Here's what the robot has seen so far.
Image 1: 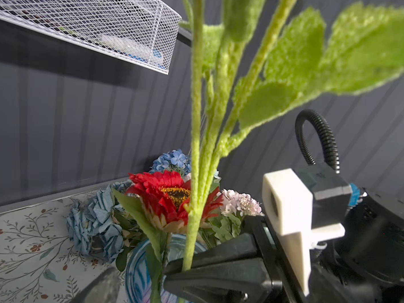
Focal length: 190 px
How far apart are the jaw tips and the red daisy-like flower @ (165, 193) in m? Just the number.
0.080
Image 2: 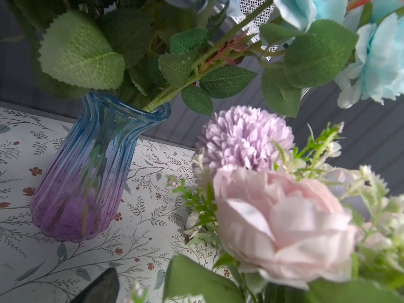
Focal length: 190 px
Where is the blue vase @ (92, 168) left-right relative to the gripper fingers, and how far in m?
left: 0.140
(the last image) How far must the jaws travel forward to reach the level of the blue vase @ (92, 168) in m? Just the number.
0.144
